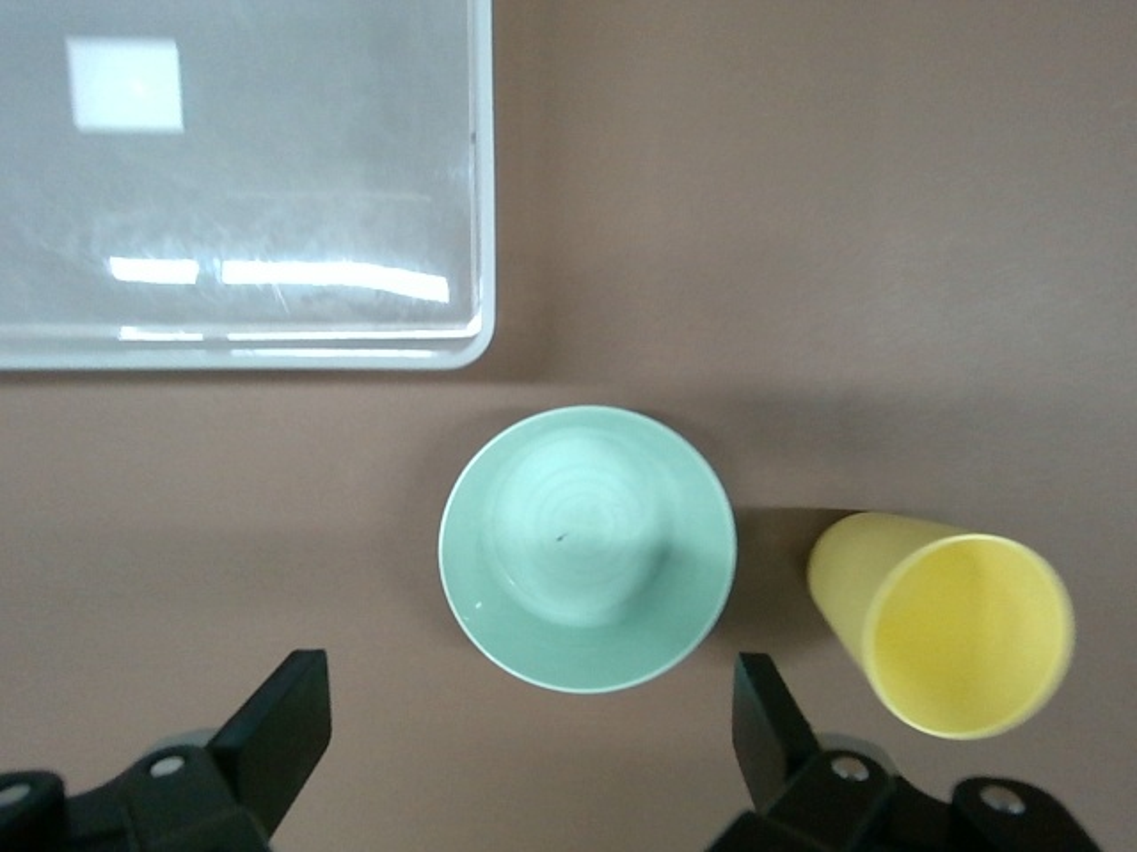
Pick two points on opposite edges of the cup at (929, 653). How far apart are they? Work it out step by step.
Real span ≈ 7.7 cm
Opposite edges: (914, 727), (957, 529)
Span in pixels = √((957 − 914)² + (727 − 529)²) = 203 px
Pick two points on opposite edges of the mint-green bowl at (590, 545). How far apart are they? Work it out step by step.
Real span ≈ 12.2 cm
Opposite edges: (439, 549), (736, 549)
Span in pixels = 736 − 439 = 297 px
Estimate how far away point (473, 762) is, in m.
0.333
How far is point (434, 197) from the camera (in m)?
0.301
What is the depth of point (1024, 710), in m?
0.258
